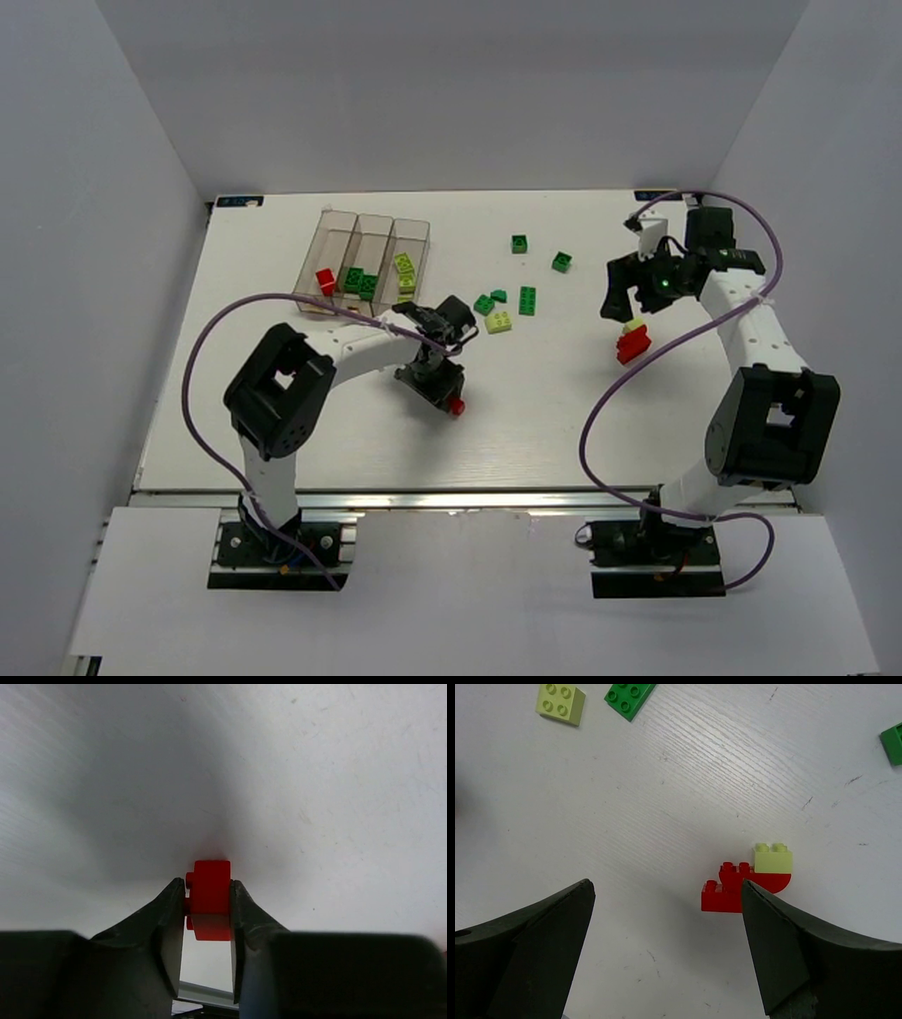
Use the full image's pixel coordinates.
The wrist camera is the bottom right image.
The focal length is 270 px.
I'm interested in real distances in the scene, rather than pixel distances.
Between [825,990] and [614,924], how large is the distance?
27.4 centimetres

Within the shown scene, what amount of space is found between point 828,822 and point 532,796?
12.25 inches

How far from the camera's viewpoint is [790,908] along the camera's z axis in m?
0.10

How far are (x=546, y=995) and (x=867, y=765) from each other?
0.29 meters

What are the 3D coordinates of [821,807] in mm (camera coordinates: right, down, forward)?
(134, -46, 255)

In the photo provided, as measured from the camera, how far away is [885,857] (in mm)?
252

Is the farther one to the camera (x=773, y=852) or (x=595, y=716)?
(x=595, y=716)

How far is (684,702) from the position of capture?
0.857 ft

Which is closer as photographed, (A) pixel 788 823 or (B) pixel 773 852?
(B) pixel 773 852

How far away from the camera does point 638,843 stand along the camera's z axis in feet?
0.96

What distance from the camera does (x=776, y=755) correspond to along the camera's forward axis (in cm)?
25.5

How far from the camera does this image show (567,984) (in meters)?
0.12

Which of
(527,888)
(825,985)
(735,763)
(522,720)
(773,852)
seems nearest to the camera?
(825,985)

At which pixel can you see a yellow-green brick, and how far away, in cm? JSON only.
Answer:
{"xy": [773, 862], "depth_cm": 24.1}

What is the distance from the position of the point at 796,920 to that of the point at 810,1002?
0.03m

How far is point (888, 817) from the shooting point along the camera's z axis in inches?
9.71

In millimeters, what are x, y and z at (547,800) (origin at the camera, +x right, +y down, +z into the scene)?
(-146, -61, 303)

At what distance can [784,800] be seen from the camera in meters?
0.26
